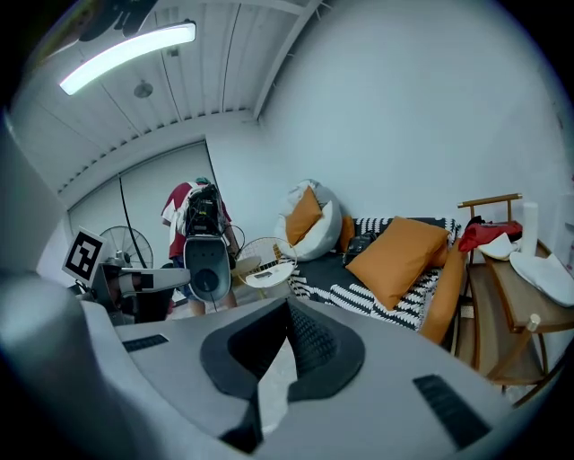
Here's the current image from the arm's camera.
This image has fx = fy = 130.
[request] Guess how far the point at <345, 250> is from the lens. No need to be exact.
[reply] About 1.2 metres
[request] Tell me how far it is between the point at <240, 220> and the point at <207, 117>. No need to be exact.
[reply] About 1.9 metres
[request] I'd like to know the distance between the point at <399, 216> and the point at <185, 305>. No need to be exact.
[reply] About 3.1 metres
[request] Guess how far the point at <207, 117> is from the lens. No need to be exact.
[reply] About 1.7 metres
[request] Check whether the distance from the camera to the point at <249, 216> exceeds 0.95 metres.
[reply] Yep
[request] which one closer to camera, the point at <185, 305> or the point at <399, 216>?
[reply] The point at <399, 216>
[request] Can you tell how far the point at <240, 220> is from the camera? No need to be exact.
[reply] About 2.1 metres
